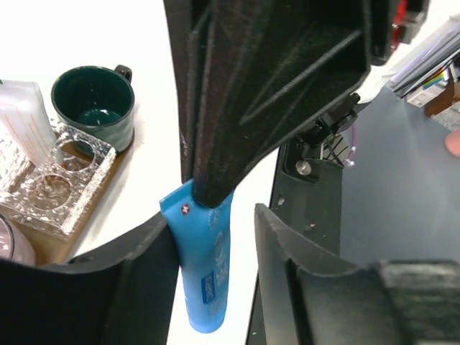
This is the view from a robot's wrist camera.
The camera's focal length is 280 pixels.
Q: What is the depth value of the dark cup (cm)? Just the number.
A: 37.2
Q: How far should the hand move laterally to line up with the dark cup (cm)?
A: 18.0 left
